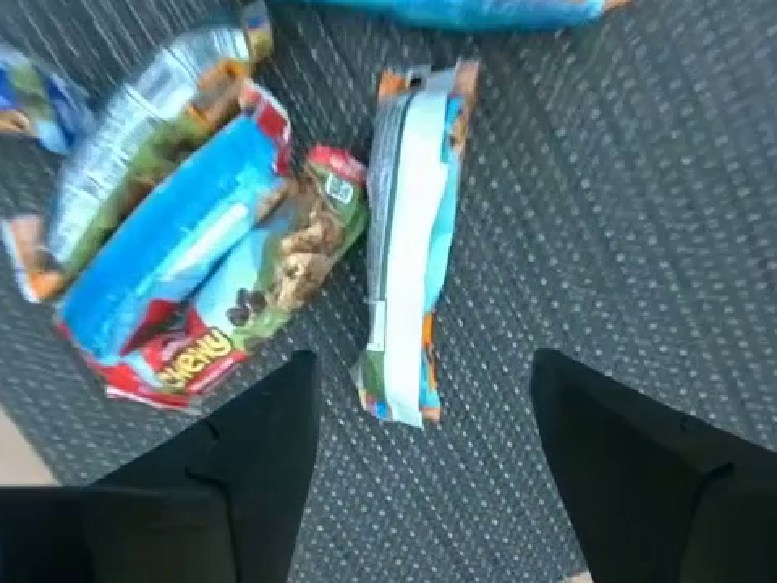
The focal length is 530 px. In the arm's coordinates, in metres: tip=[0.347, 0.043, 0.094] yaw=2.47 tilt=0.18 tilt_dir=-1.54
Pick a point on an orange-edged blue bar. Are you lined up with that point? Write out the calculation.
Orange-edged blue bar: pixel (405, 243)
Where the gripper would land: (445, 284)
Error right in the picture ~ -0.014 m
Error up in the picture ~ 0.017 m
Picture right, in the arm's axes = (cos(yaw), sin(yaw)) = (cos(2.47), sin(2.47)) = (-0.783, 0.622)
Picture up, in the arm's axes = (-sin(yaw), cos(yaw)) = (-0.622, -0.783)
Move = error right * picture right + error up * picture up = -0.014 * (-0.783, 0.622) + 0.017 * (-0.622, -0.783) = (0.000, -0.022) m
New position = tip + move = (0.347, 0.043) + (0.000, -0.022) = (0.347, 0.021) m
Length of the move = sqrt(0.000**2 + (-0.022)**2) = 0.022 m
Lined up (within 0.02 m)? 0.022 >= 0.02, so no
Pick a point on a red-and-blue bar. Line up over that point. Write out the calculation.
Red-and-blue bar: pixel (204, 266)
Where the gripper would land: (445, 284)
Error right in the picture ~ -0.088 m
Error up in the picture ~ 0.007 m
Picture right, in the arm's axes = (cos(yaw), sin(yaw)) = (cos(2.47), sin(2.47)) = (-0.783, 0.622)
Picture up, in the arm's axes = (-sin(yaw), cos(yaw)) = (-0.622, -0.783)
Move = error right * picture right + error up * picture up = -0.088 * (-0.783, 0.622) + 0.007 * (-0.622, -0.783) = (0.065, -0.060) m
New position = tip + move = (0.347, 0.043) + (0.065, -0.060) = (0.412, -0.017) m
Length of the move = sqrt(0.065**2 + (-0.060)**2) = 0.088 m
Already lined up (within 0.02 m)? 0.088 >= 0.02, so no
